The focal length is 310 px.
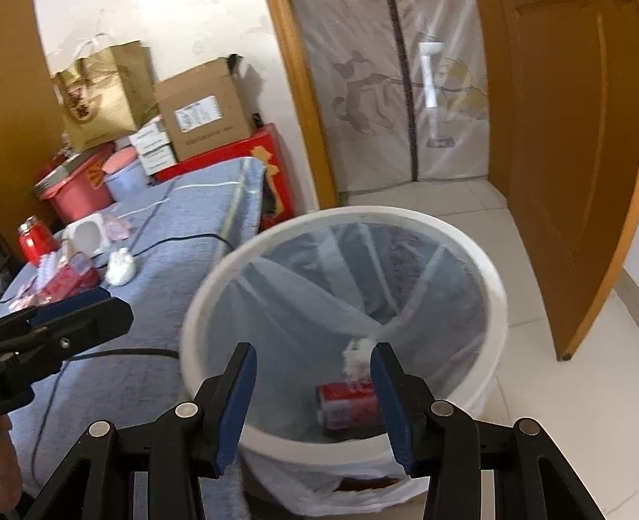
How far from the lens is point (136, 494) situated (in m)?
0.123

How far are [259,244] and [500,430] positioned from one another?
0.866 feet

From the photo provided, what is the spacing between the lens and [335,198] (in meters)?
1.159

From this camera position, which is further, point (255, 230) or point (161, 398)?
point (255, 230)

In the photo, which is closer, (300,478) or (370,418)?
(300,478)

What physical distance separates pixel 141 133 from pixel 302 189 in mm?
613

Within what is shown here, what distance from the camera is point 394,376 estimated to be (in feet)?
0.300

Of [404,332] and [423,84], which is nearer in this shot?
[404,332]

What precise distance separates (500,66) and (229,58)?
1.002 metres

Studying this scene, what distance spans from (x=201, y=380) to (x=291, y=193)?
0.945m

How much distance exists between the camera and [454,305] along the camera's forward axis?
0.808 ft

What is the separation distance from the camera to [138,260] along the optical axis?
1.079 ft

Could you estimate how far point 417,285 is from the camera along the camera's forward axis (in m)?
0.299

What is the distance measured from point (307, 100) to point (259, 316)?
2.805ft

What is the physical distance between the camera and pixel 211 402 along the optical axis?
3.07 inches

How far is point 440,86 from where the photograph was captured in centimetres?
109.8

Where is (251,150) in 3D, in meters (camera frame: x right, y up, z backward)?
(-0.202, 0.330, -0.864)

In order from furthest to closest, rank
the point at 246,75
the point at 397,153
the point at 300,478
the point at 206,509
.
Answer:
1. the point at 397,153
2. the point at 246,75
3. the point at 300,478
4. the point at 206,509

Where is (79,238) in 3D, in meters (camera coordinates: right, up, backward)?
(-0.368, 0.038, -0.362)

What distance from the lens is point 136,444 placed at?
6.0cm

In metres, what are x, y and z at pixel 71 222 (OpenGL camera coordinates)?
(-0.883, 0.147, -0.815)

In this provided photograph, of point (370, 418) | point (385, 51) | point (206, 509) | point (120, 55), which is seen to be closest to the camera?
point (206, 509)

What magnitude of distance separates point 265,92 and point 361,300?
0.847 meters
